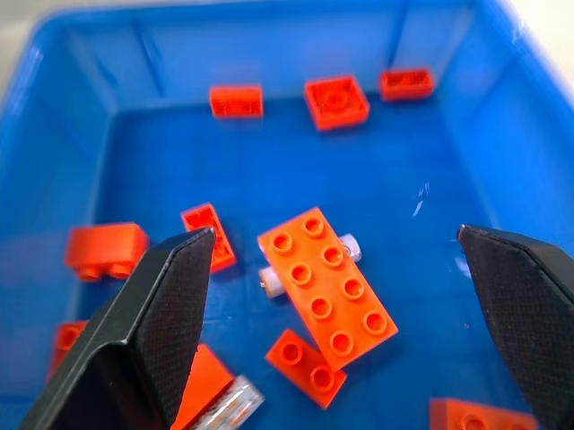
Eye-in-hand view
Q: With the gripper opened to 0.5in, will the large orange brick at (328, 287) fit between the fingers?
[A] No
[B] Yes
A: [A]
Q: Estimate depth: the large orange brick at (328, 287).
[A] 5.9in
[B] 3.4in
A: [A]
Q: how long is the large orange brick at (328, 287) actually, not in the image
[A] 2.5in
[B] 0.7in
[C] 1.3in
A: [A]
